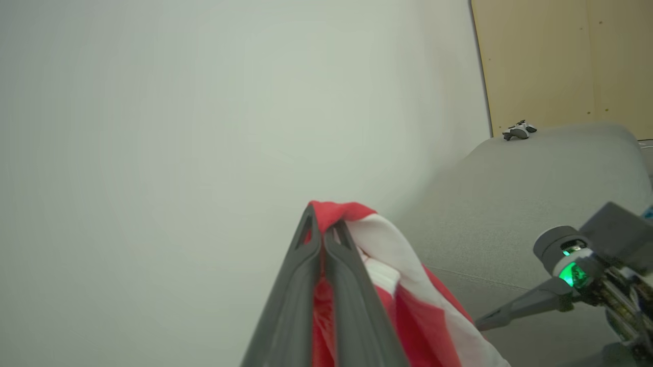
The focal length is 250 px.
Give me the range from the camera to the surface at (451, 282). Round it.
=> 53 cm.
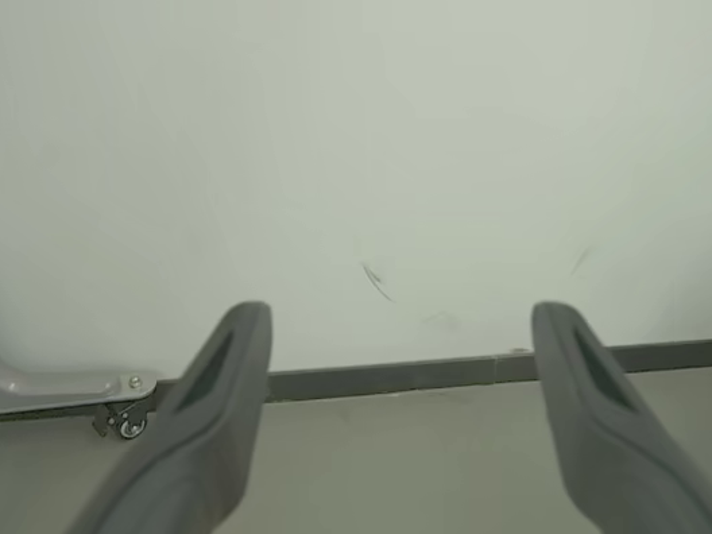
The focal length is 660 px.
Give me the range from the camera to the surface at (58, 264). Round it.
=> 85 cm.
